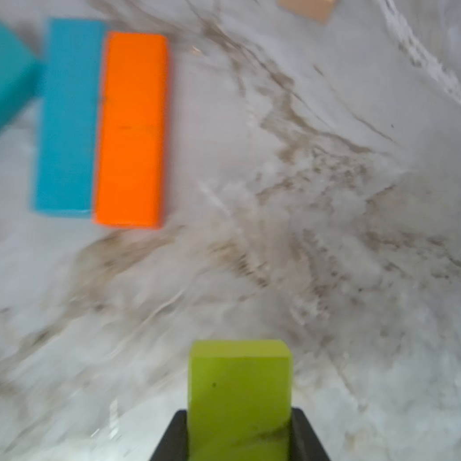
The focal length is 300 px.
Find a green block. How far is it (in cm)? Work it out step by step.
Location: (241, 372)
Edge pixels: (187, 431), (289, 431)
Size in the image = 289 − 187 = 102 px
Real size ≈ 2.9 cm
Distance from the camera = focal length × real size / size in the image = 300 × 2.9 / 102 = 8.5 cm
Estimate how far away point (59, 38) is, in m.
0.144
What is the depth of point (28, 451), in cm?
14.5
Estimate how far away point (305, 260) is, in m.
0.154
